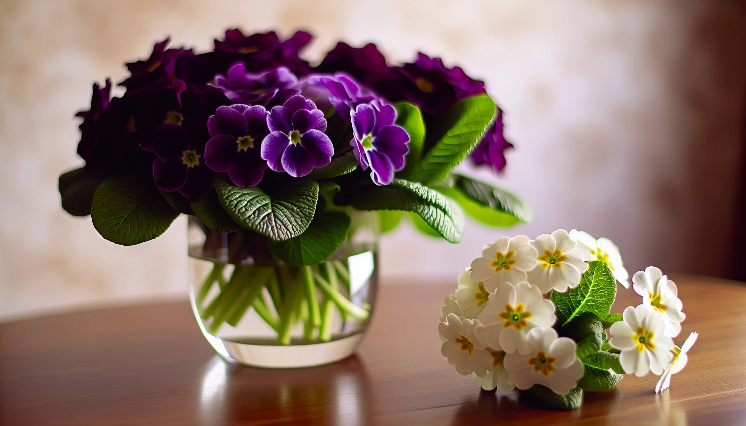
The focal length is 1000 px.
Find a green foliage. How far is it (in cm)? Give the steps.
Position in the image: (411, 203)
Edges: (341, 192), (463, 219)
Size in pixels = sqrt((463 - 341)^2 + (219 - 192)^2) = 125 px
True size: about 6.1 cm
Depth = focal length * true size / size in pixels = 1000 * 6.1 / 125 = 48.8 cm
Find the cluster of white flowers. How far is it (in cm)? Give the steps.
Position in the image: (526, 318)
Edges: (441, 312), (682, 316)
Size in pixels = sqrt((682 - 441)^2 + (316 - 312)^2) = 241 px
True size: about 10.8 cm
Depth = focal length * true size / size in pixels = 1000 * 10.8 / 241 = 44.8 cm
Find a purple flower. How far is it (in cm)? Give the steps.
Position in the image: (437, 84)
Edges: (404, 79), (485, 92)
Size in pixels = sqrt((485 - 404)^2 + (92 - 79)^2) = 82 px
True size: about 4.3 cm
Depth = focal length * true size / size in pixels = 1000 * 4.3 / 82 = 52.4 cm
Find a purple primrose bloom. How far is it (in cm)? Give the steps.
Position in the image: (378, 140)
Edges: (370, 103), (389, 183)
Size in pixels = sqrt((389 - 370)^2 + (183 - 103)^2) = 82 px
True size: about 4.0 cm
Depth = focal length * true size / size in pixels = 1000 * 4.0 / 82 = 48.8 cm
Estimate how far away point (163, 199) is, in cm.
48.8
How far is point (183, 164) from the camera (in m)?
0.48
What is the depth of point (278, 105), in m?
0.48
